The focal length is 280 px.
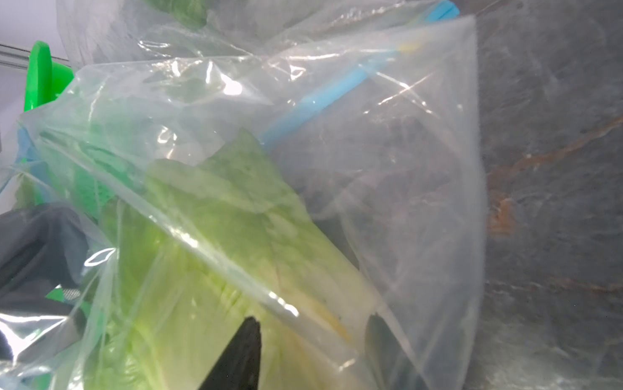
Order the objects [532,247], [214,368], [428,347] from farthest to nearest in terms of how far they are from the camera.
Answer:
[428,347] > [532,247] > [214,368]

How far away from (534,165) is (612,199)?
22 millimetres

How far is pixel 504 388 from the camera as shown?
0.112m

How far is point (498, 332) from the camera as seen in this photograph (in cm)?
11.2

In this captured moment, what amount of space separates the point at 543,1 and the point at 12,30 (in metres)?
0.813

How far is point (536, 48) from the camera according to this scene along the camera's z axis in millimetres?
99

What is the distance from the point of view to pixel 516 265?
0.351 feet

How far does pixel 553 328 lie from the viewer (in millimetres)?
101

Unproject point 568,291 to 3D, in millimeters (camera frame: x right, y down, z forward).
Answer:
(86, 30, 98)

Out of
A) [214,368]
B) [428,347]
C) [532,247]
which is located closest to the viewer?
[214,368]

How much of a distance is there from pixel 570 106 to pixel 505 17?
0.128 ft

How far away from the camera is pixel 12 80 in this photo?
0.594m

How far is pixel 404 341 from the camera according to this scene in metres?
0.132

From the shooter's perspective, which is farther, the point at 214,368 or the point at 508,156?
the point at 508,156

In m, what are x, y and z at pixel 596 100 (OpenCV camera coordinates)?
(0.092, -0.029, 0.090)

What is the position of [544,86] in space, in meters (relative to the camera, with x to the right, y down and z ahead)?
(0.082, -0.036, 0.098)

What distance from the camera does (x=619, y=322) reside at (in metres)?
0.090

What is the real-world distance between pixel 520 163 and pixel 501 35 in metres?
0.046

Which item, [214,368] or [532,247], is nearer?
[214,368]

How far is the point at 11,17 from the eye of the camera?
0.484 m

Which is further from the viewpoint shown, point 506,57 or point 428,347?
point 428,347
